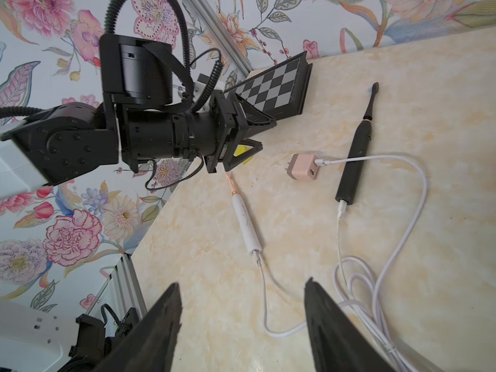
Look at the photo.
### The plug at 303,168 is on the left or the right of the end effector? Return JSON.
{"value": "right"}

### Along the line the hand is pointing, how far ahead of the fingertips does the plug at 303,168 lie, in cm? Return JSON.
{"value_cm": 26.7}

